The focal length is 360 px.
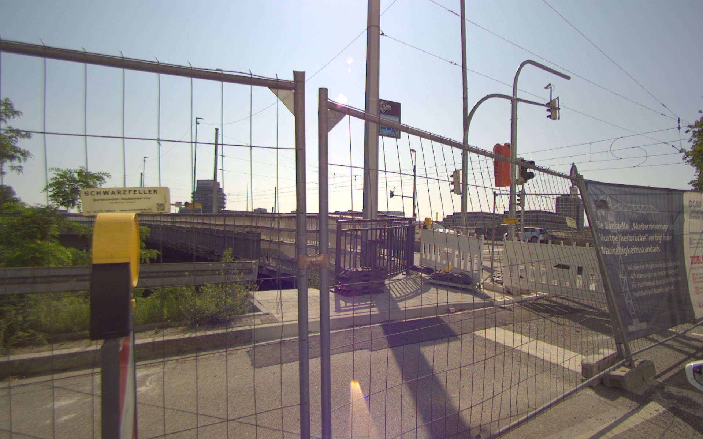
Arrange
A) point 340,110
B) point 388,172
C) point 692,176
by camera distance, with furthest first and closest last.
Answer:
1. point 692,176
2. point 388,172
3. point 340,110

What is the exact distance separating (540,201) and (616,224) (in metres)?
1.95

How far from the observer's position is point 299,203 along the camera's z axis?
155cm

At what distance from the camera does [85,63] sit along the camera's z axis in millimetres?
1196

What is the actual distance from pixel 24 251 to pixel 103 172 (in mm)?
2041

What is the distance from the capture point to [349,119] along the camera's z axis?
1.69 metres

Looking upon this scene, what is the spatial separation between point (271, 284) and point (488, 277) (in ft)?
116

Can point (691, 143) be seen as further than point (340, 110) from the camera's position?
Yes

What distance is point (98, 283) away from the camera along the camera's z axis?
4.68 m

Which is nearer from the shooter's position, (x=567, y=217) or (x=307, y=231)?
(x=307, y=231)

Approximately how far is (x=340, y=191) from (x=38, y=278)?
4.99 m

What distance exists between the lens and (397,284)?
7205mm

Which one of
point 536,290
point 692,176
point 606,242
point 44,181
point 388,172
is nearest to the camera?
point 388,172

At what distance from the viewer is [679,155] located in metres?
35.5

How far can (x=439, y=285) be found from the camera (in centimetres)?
739

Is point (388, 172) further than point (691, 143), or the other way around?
point (691, 143)

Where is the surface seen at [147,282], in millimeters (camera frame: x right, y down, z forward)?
(-2866, 805, 4994)

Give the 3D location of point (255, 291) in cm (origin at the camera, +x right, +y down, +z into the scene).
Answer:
(-1073, 729, 3918)

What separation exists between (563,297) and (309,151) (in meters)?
7.18

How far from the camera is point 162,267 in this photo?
199 inches

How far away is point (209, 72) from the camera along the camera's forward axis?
1212mm

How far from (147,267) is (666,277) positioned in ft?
22.8

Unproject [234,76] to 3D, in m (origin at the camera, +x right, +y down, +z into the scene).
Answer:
(-0.43, -0.51, 1.31)
